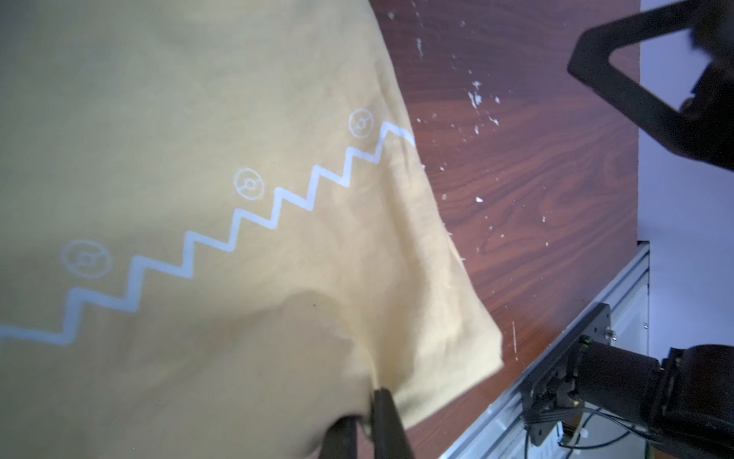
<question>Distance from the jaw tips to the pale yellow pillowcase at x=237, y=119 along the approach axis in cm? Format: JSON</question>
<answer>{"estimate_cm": 5.1}</answer>
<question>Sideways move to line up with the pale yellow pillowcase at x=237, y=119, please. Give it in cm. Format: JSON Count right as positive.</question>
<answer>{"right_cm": -5.2}</answer>
